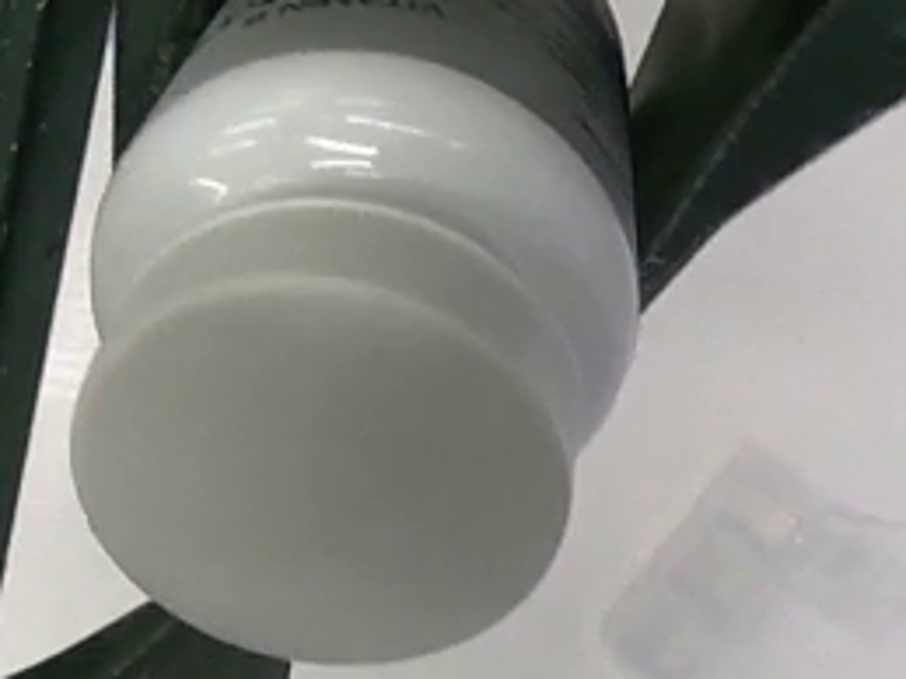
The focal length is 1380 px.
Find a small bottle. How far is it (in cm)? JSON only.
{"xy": [369, 236], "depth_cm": 10.4}
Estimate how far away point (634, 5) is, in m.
0.481
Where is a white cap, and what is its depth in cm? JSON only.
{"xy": [323, 456], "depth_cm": 10.5}
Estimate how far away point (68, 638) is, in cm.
42.9
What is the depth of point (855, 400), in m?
0.509
